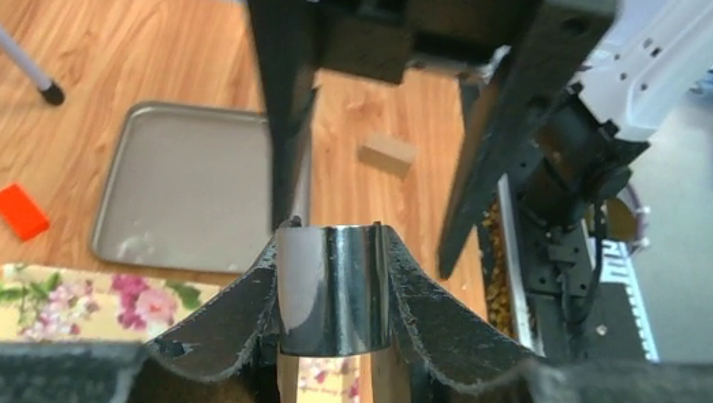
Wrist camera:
Input: Tell me how far into the scene the red block at column 21, row 211 sits, measured from the camera.
Output: Estimated at 48.9 cm.
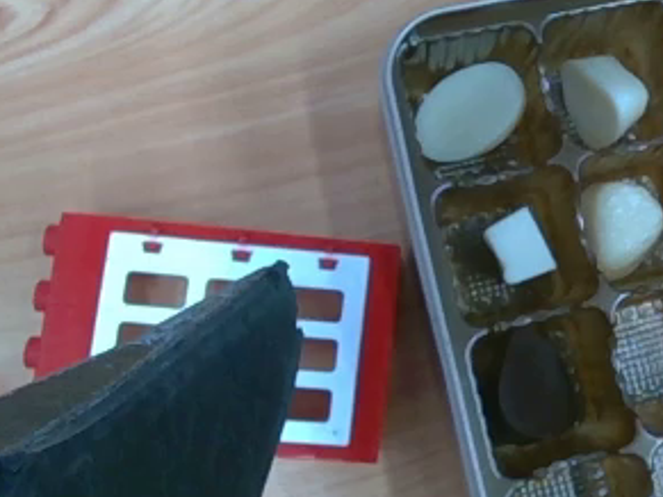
Input: Tell me how far into the scene point column 108, row 37 sits, measured from the camera.
Output: Estimated at 34.3 cm.
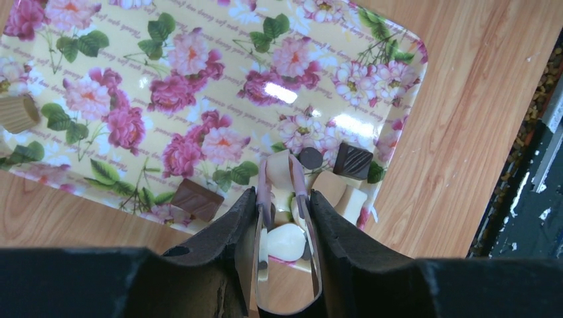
Input: Tell me how far into the scene the flat brown square at column 197, row 199 sits, measured from the camera.
Output: Estimated at 21.9 cm.
